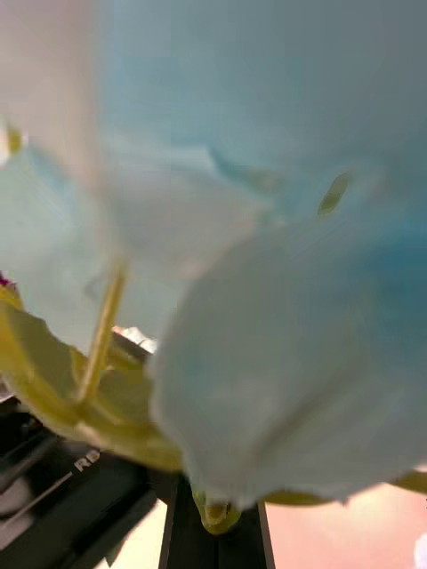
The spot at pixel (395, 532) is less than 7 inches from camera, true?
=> Nope.
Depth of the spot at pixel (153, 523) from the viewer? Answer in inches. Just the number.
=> 20.0
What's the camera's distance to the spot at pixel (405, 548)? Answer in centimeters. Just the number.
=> 28.0
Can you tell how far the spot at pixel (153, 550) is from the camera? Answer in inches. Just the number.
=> 18.9
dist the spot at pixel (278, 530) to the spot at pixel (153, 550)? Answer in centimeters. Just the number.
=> 21.9
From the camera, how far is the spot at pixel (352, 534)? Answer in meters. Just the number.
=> 0.312
